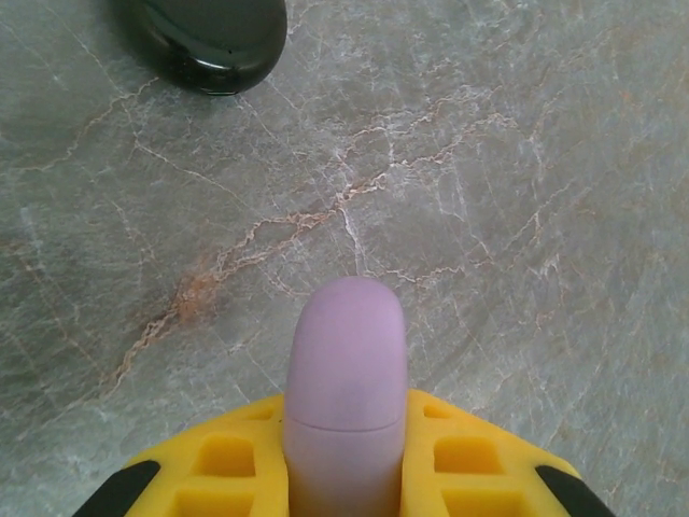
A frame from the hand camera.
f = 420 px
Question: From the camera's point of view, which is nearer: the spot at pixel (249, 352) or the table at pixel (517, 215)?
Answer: spot at pixel (249, 352)

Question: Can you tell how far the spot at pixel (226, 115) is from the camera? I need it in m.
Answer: 0.133

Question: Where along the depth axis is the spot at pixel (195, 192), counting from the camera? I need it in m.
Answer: 0.126

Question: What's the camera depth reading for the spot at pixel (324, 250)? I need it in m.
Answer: 0.153

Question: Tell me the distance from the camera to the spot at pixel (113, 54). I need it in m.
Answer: 0.114

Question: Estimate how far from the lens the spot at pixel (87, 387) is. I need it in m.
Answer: 0.108

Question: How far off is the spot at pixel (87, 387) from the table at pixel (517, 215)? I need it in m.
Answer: 0.210

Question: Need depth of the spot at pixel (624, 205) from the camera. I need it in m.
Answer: 0.321

